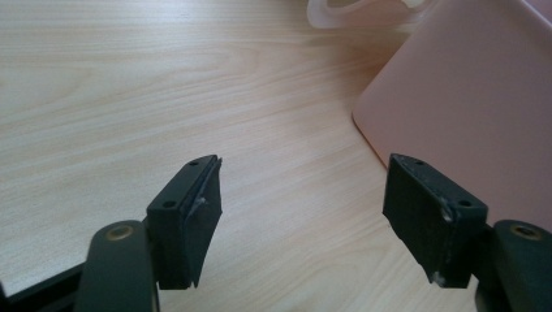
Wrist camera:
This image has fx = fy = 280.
How much distance separates the camera from the box wall @ x=469, y=98?
(A) 102 millimetres (B) 174 millimetres (C) 296 millimetres
=> B
Camera-to-pixel x=67, y=239 range?
(A) 65 millimetres (B) 140 millimetres
=> B
Can you tell how far pixel x=42, y=89 is from the camera?
(A) 171 millimetres (B) 287 millimetres
=> A
How far does the camera sit from pixel x=352, y=269?
(A) 86 millimetres (B) 189 millimetres (C) 39 millimetres
=> B
